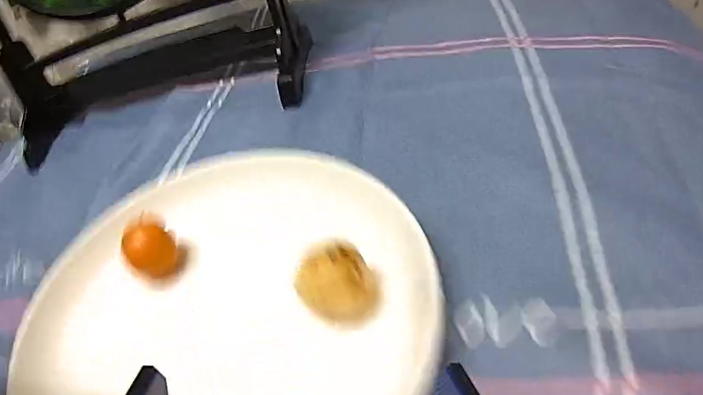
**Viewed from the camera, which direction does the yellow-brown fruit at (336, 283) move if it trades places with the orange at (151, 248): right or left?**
left

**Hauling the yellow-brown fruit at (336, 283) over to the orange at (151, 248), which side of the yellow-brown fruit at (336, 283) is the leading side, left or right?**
left

